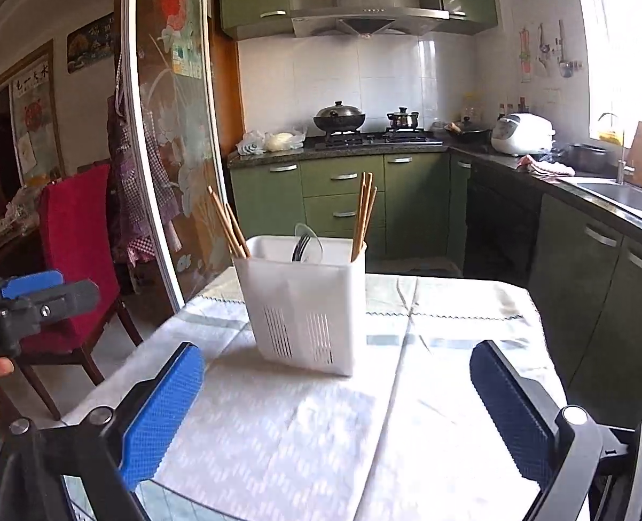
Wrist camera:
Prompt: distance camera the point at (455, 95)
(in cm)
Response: 206.7 centimeters

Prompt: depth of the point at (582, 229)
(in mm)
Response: 737 millimeters

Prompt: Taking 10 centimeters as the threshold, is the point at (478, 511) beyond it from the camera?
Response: yes

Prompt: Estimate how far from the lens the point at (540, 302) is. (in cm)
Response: 100.7 centimeters

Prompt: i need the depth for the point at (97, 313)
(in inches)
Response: 42.1 inches

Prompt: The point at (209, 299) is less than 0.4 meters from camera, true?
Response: no

